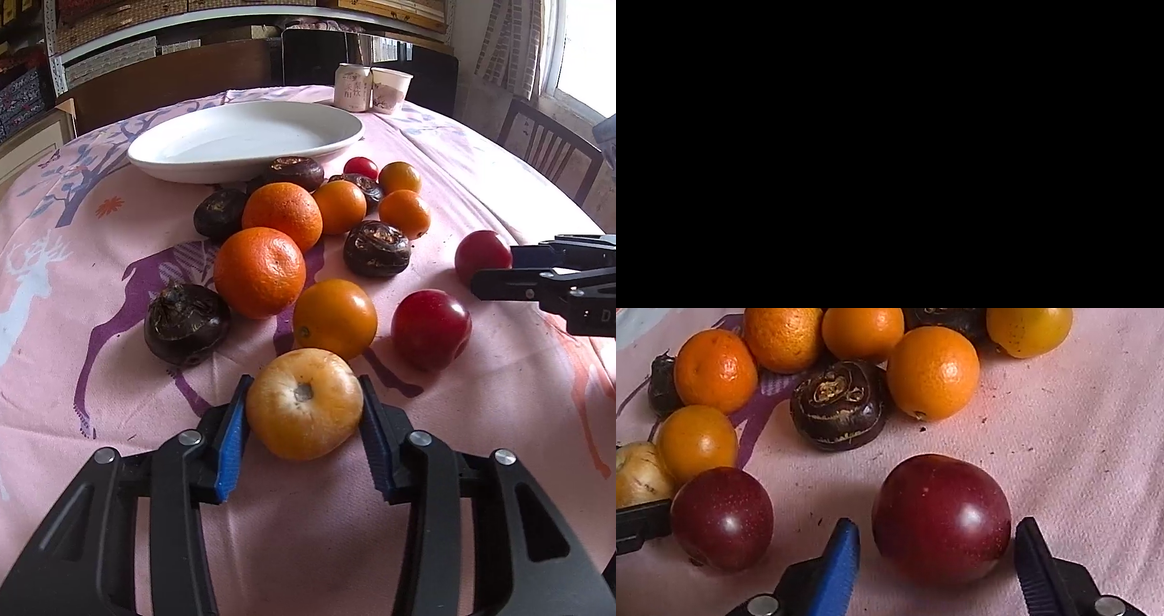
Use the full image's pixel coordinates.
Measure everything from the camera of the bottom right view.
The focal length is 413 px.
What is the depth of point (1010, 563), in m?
0.12
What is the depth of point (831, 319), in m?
0.18
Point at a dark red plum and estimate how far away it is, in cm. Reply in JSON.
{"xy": [941, 517], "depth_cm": 10.4}
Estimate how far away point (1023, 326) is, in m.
0.16
